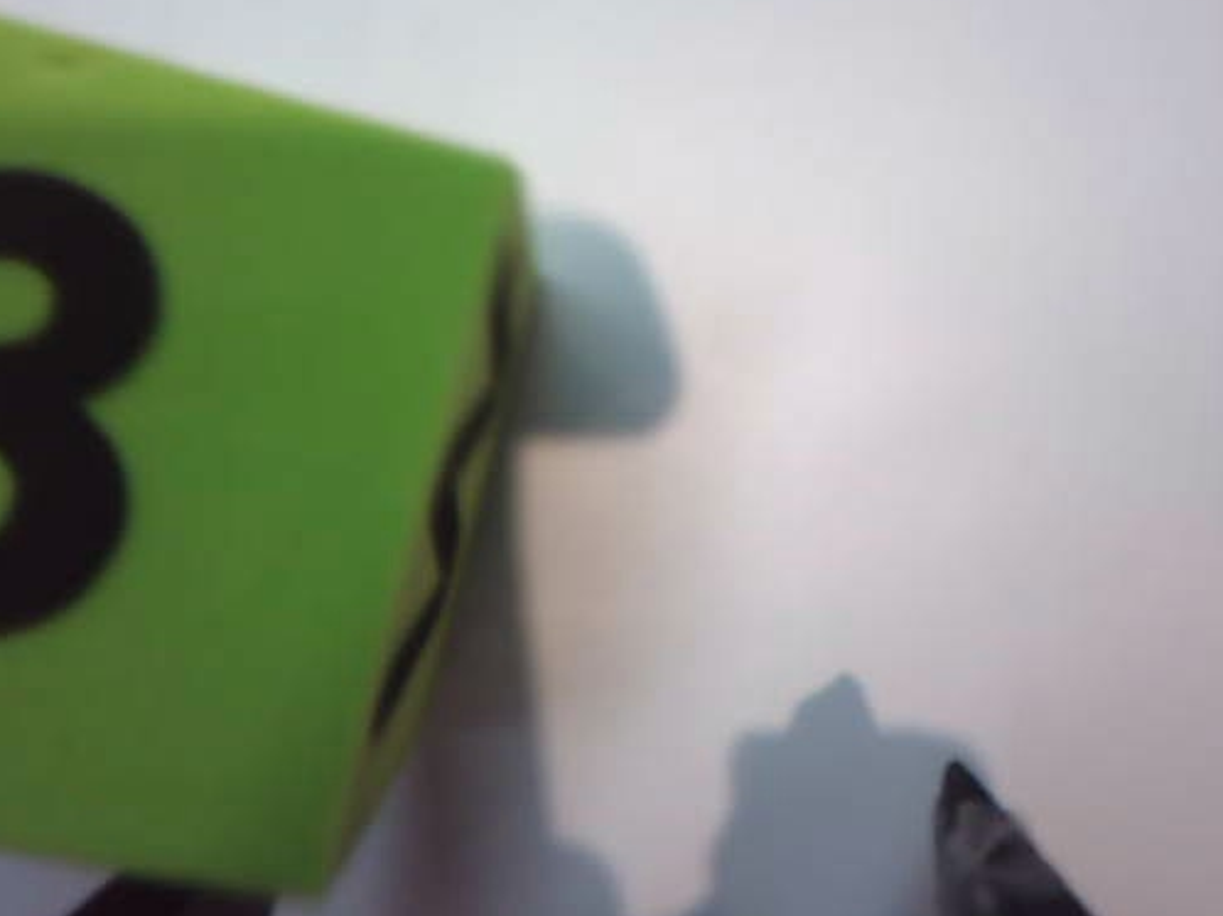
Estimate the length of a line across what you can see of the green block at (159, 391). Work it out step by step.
Actual size ≈ 4.6 cm
Edges: (37, 850), (240, 89)
Size in pixels = sqrt((240 - 37)^2 + (850 - 89)^2) = 788 px
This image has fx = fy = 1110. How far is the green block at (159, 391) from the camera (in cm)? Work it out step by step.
Distance from the camera = focal length * actual size / size in pixels = 1110 * 4.6 / 788 = 6.5 cm
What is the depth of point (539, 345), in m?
0.123
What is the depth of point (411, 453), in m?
0.068
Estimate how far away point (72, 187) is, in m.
0.063
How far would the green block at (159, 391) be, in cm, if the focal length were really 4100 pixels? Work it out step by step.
Distance from the camera = focal length * actual size / size in pixels = 4100 * 4.6 / 788 = 23.9 cm
